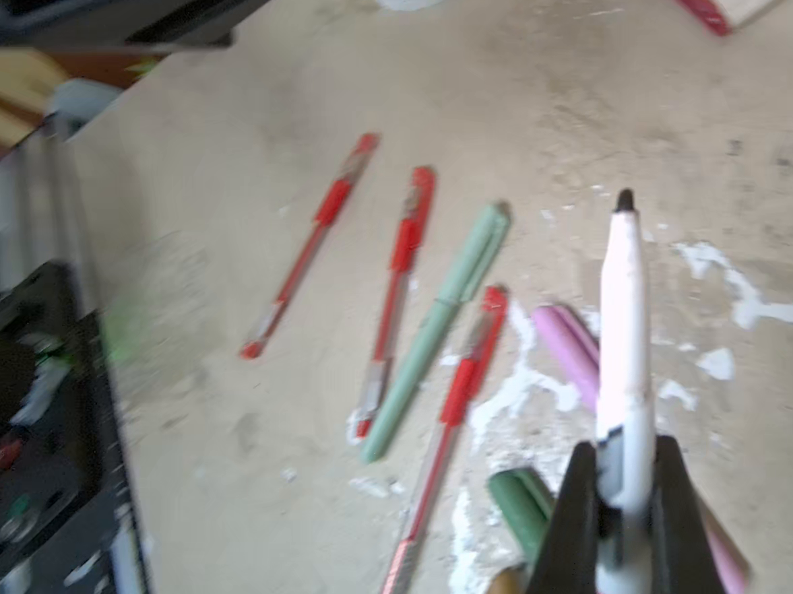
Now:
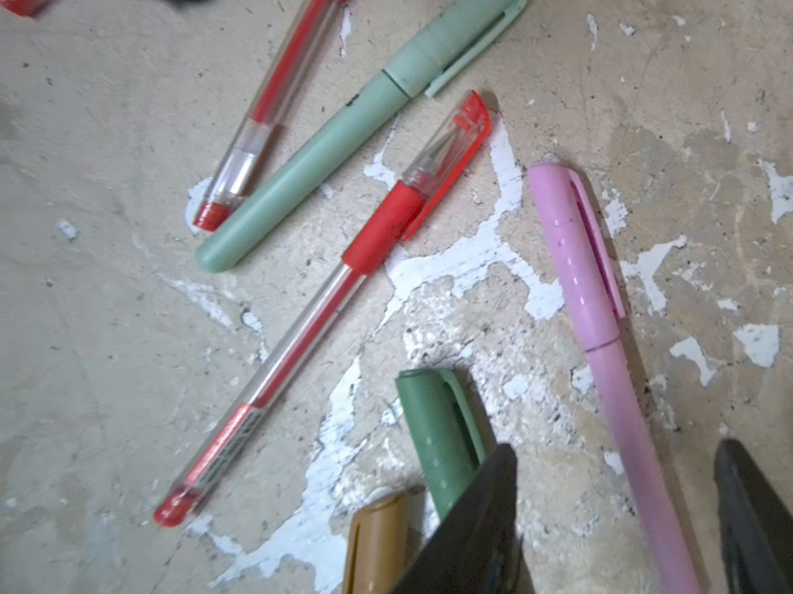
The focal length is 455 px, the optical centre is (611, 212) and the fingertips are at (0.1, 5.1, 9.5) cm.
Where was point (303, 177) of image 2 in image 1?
[406, 381]
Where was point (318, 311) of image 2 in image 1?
[432, 462]
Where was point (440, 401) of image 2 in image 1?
[517, 489]
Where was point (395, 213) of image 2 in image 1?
[462, 379]
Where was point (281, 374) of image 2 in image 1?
[420, 514]
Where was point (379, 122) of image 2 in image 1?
[441, 329]
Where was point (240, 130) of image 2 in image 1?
[368, 370]
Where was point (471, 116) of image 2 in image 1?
[491, 301]
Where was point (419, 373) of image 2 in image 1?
[499, 474]
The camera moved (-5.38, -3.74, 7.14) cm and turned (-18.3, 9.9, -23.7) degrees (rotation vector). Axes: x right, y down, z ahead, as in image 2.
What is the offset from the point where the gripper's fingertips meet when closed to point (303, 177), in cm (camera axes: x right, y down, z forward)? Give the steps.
In image 1: (406, 381)
Lens distortion: small, but non-square pixels can throw off triangulation
Depth ≈ 14.7 cm
Right of the camera = (x - centre x) · depth / focal length = (303 - 611) · 14.7 / 455 = -10.0 cm
Down from the camera = (y - centre y) · depth / focal length = (177 - 212) · 14.7 / 455 = -1.1 cm
Offset = (right, down, depth) - fingertips = (-10.0, -1.1, 14.7) - (0.1, 5.1, 9.5) = (-10.1, -6.2, 5.2) cm
Between the fingers? no
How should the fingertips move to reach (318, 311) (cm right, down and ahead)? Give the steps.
In image 1: (432, 462)
Lens distortion: small, but non-square pixels can throw off triangulation
Depth ≈ 14.1 cm
Right of the camera ≈ -9.1 cm
Down from the camera ≈ 2.9 cm
Offset = (right, down, depth) - fingertips = (-9.1, 2.9, 14.1) - (0.1, 5.1, 9.5) = (-9.2, -2.2, 4.6) cm
Between the fingers? no
